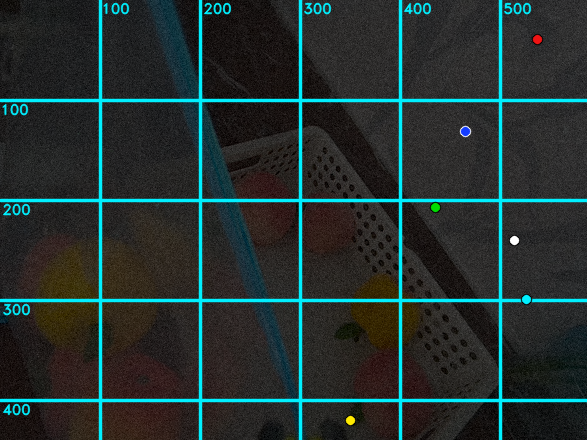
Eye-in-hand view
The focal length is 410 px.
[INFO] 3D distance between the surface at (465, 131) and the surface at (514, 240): 15.9 cm
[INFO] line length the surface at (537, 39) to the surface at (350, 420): 46.8 cm
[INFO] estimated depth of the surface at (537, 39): 49.7 cm
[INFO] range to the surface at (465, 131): 59.8 cm
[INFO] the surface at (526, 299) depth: 58.5 cm
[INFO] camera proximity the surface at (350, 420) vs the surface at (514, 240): The surface at (350, 420)
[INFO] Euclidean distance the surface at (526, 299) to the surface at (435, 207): 17.7 cm
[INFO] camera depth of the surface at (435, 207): 66.1 cm
